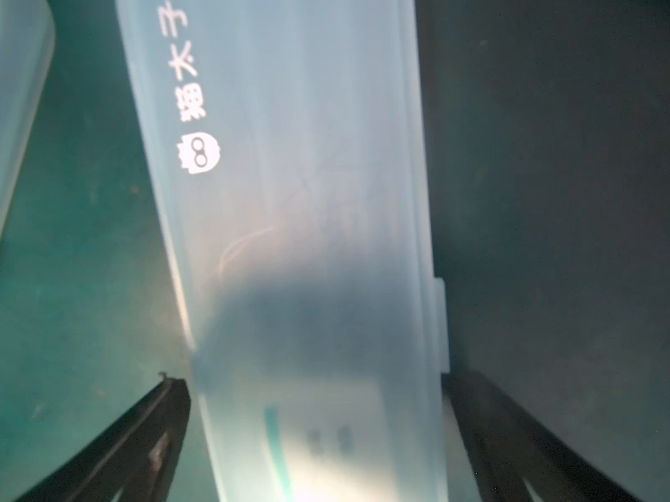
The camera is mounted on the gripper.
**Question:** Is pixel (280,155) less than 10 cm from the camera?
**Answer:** Yep

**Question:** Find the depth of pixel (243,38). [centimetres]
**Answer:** I'd say 7.8 cm.

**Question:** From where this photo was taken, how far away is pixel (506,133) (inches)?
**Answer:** About 3.3 in from the camera.

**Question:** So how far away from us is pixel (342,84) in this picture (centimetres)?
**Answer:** Somewhere near 8.1 cm.

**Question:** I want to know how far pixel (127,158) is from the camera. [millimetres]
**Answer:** I'd estimate 87 mm.

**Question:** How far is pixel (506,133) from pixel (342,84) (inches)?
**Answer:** roughly 1.9 in

